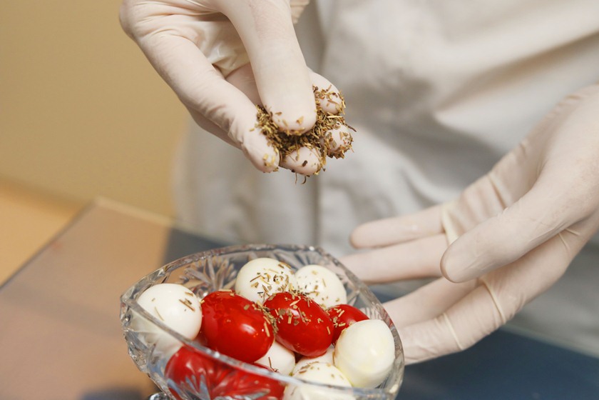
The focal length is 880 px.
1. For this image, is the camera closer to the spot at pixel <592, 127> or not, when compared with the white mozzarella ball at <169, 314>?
No.
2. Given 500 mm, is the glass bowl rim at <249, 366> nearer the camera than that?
Yes.
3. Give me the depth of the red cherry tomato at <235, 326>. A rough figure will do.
346 mm.
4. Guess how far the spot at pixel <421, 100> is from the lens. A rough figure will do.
508 mm.
